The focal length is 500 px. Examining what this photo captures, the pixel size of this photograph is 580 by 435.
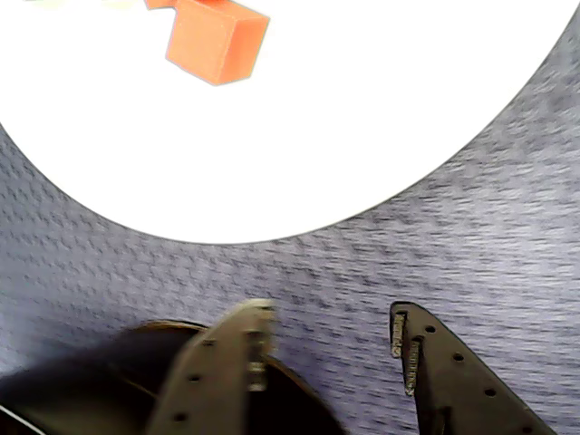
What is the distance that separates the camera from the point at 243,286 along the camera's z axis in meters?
0.193

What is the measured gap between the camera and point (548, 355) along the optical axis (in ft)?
0.521

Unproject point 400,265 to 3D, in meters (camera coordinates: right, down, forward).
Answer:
(0.026, 0.018, 0.171)

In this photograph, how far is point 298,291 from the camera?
18.9cm

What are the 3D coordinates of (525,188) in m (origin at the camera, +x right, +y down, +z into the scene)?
(0.063, -0.008, 0.147)

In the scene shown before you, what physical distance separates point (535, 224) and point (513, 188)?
14 millimetres

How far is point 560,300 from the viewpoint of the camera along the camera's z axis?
151mm

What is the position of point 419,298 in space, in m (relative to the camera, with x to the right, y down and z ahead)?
(0.033, 0.030, 0.173)

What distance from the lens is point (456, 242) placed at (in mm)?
161

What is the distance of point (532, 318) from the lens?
6.22 inches

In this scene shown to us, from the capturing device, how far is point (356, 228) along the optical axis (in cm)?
17.3

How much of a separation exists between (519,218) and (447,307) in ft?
0.137

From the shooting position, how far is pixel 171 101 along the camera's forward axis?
0.182 m

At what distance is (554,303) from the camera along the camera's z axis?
15.3 centimetres

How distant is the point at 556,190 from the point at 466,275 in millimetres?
44

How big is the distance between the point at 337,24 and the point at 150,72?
8.0 cm

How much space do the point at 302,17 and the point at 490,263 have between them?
0.106 meters

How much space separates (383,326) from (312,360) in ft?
0.121
